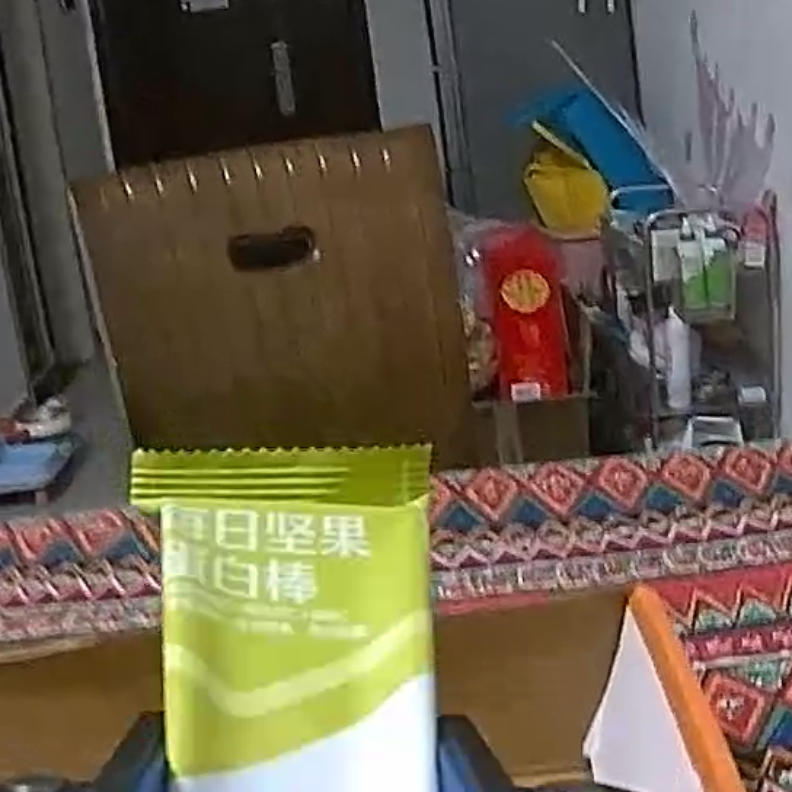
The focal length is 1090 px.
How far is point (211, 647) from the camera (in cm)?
13.1
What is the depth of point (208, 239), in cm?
108.2
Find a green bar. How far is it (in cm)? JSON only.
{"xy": [296, 644], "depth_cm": 13.0}
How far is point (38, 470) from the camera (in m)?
2.77
